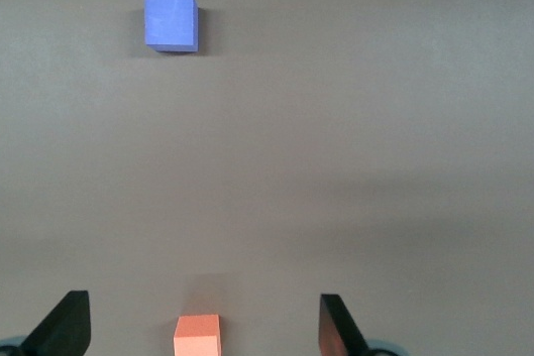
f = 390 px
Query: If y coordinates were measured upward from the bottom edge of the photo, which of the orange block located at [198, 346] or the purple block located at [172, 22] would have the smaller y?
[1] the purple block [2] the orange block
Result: 2
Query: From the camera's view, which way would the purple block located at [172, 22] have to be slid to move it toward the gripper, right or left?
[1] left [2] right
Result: 2
